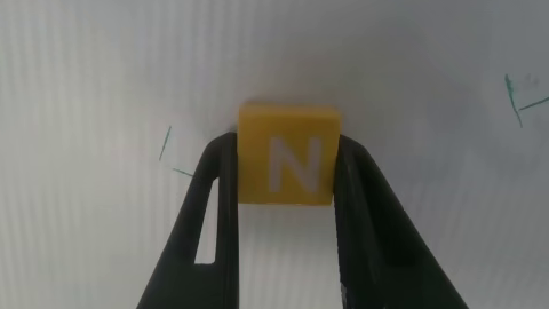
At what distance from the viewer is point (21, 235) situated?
136mm

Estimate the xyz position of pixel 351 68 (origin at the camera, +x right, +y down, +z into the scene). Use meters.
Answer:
(0.024, -0.027, 0.117)

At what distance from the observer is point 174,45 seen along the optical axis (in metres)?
0.12

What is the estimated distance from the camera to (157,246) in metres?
0.14

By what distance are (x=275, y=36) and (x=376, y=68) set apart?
0.03m

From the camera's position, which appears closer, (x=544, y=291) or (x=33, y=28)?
(x=33, y=28)

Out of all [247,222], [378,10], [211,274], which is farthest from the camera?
[247,222]

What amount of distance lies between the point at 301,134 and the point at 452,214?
0.207ft

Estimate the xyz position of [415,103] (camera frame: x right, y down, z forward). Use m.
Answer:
(0.045, -0.016, 0.121)

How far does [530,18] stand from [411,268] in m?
0.09

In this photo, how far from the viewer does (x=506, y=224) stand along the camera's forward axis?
0.439 ft

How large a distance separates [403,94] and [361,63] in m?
0.02

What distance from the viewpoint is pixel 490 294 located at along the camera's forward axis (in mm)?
143

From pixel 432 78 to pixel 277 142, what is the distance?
2.06 inches

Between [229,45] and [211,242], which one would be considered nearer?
[229,45]

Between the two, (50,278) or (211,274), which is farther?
(50,278)

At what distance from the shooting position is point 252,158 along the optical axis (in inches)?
4.62

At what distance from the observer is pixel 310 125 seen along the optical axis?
114mm

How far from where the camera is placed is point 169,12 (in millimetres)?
112

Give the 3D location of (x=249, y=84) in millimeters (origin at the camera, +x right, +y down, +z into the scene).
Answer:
(-8, -22, 119)

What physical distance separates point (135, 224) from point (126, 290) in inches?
1.19

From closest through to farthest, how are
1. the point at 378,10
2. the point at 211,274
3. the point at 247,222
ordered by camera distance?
the point at 211,274
the point at 378,10
the point at 247,222

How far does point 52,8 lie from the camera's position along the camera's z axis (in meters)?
0.11
